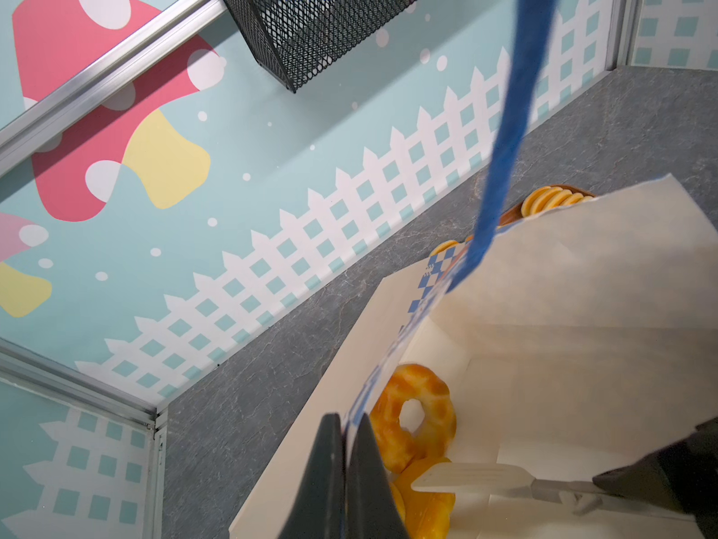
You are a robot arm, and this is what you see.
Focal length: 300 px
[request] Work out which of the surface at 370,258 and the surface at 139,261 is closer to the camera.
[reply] the surface at 139,261
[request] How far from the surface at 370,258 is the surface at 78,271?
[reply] 465 mm
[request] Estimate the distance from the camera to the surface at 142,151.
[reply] 386 mm
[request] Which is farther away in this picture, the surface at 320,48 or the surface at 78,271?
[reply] the surface at 78,271
